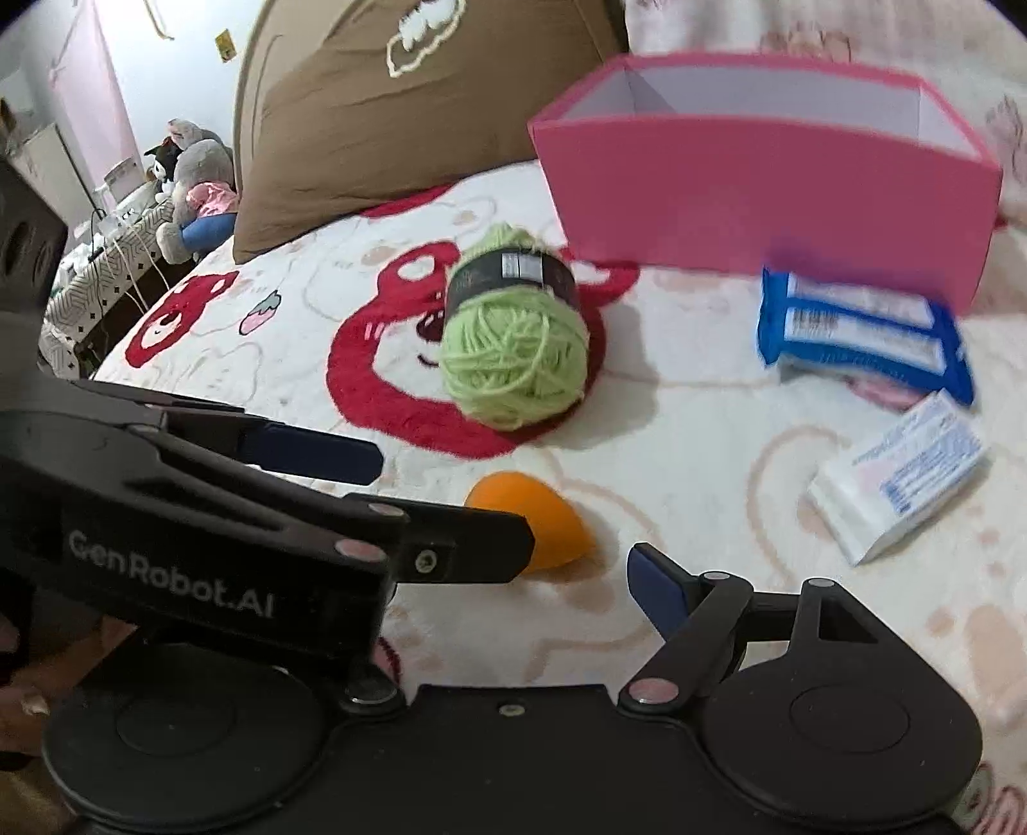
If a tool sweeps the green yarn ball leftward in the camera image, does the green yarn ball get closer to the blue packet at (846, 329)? no
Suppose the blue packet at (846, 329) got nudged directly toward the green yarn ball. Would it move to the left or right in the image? left
